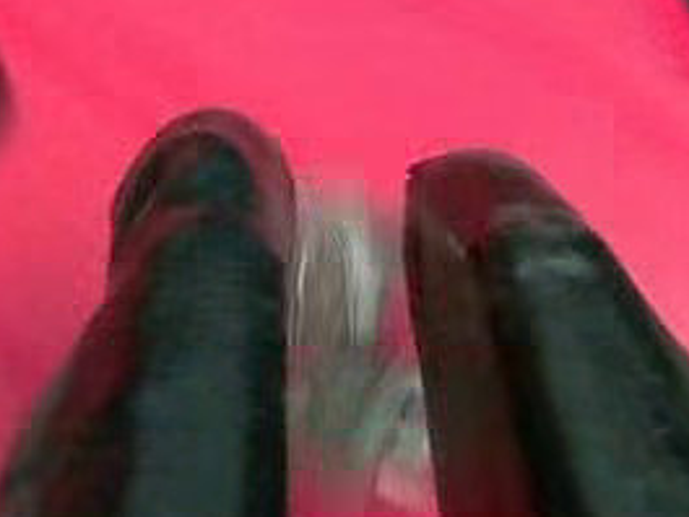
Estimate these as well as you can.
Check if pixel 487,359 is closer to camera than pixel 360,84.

Yes.

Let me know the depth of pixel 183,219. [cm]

7.2 cm.

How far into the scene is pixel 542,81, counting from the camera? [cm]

16.2 cm.

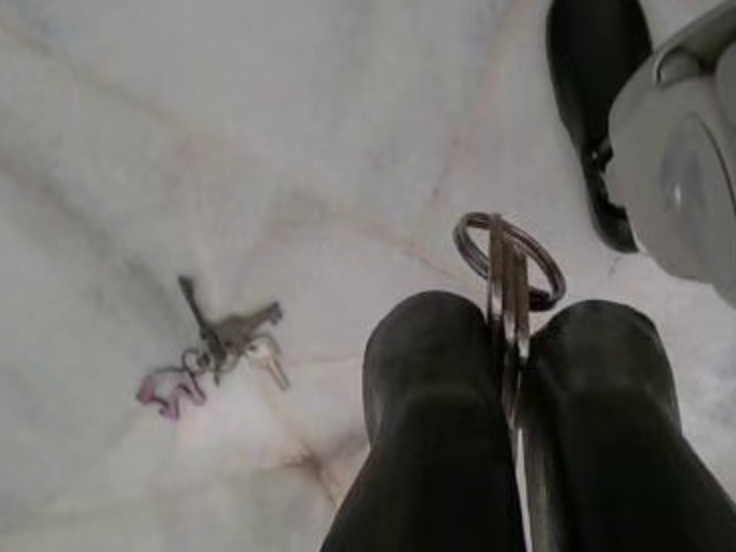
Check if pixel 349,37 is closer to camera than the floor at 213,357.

Yes.

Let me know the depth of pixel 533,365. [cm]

8.8 cm.

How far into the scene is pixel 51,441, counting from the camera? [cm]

79.6 cm.

